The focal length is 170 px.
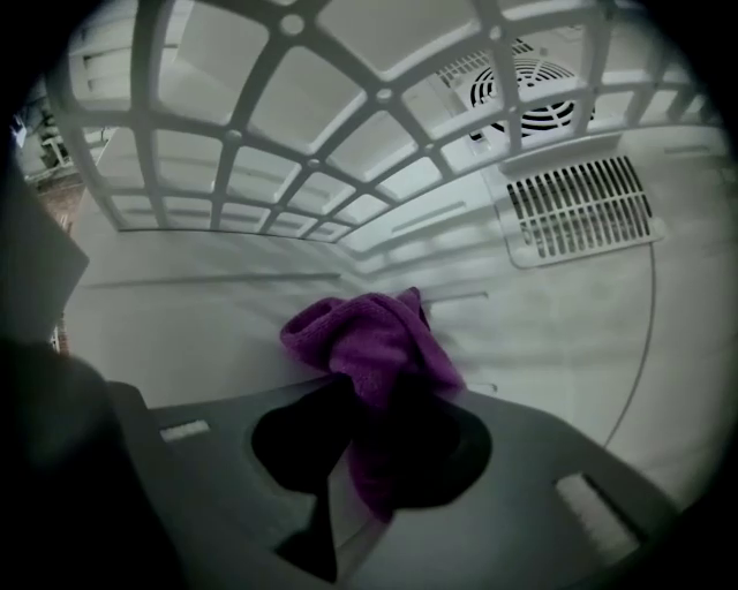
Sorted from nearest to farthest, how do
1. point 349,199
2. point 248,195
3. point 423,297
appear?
point 248,195, point 349,199, point 423,297

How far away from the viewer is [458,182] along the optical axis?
9.6 cm

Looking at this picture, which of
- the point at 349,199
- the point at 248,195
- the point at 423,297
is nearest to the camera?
the point at 248,195

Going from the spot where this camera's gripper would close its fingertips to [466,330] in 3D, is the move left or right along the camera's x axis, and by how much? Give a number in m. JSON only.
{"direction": "right", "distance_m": 0.065}

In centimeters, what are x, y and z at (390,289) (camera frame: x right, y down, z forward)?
(1.3, -0.2, 13.5)

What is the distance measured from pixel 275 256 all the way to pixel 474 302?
12.9 cm

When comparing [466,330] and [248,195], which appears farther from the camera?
[466,330]

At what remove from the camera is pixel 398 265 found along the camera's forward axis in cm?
12.9

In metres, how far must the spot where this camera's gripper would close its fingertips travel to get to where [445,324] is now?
0.063

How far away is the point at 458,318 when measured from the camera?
0.339 ft

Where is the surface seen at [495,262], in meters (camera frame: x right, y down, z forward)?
(0.070, -0.017, 0.088)

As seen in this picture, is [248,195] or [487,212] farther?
[487,212]

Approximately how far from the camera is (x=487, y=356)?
9.2 cm

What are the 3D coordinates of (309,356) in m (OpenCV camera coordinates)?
(-0.038, 0.039, 0.097)

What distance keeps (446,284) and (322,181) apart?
0.462 ft

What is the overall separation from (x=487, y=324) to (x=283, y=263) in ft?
0.440

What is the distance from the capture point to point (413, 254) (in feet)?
0.395

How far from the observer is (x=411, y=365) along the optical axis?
8.8cm

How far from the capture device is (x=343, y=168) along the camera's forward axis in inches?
2.41

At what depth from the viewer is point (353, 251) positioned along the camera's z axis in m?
0.153

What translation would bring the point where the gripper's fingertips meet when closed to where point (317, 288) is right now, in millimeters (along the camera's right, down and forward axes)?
(-34, -56, 18)

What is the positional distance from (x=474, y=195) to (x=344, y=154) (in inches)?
5.44

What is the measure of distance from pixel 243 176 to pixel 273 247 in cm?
5.7

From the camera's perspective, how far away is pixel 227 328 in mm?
77

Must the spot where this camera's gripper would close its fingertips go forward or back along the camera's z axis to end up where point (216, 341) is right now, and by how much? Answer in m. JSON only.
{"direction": "back", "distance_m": 0.035}

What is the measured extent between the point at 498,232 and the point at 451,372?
0.274 feet

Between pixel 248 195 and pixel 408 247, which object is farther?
pixel 408 247
